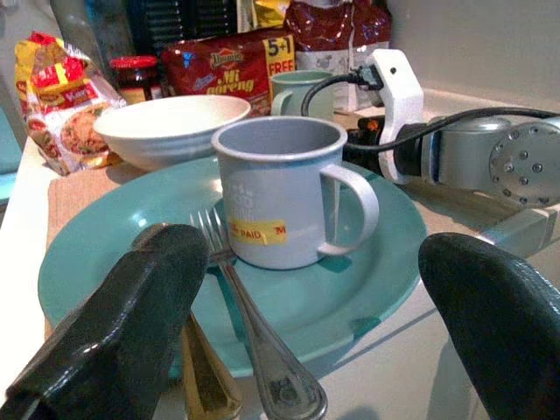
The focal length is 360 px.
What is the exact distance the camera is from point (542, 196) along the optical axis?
8.88 inches

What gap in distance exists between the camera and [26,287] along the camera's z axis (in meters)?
0.233

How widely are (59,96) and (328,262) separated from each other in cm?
35.1

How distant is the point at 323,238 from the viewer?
0.225 metres

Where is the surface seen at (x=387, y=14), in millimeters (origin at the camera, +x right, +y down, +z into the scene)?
(163, -308, 555)

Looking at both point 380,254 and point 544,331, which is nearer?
point 544,331

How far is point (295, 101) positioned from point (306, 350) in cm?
33.5

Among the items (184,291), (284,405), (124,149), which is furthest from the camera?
(124,149)

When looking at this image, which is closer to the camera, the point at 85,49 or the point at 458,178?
the point at 458,178

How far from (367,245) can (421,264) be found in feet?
0.437

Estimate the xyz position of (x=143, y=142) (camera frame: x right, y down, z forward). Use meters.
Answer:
(-0.122, -0.060, 0.310)

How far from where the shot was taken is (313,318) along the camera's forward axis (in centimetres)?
19.2

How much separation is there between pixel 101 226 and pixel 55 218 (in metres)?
0.101

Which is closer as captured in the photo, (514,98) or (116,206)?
(116,206)

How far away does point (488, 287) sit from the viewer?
0.074m

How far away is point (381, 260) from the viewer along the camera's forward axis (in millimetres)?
215

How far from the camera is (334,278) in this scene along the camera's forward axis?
0.219m

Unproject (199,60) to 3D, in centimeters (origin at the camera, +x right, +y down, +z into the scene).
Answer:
(-10.9, -19.3, 45.7)

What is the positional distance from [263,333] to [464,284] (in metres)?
0.094

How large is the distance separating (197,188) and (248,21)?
450 millimetres

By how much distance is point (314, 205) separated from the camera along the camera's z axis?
210 millimetres

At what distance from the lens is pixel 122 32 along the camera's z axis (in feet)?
1.648

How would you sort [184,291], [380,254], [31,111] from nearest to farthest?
[184,291]
[380,254]
[31,111]
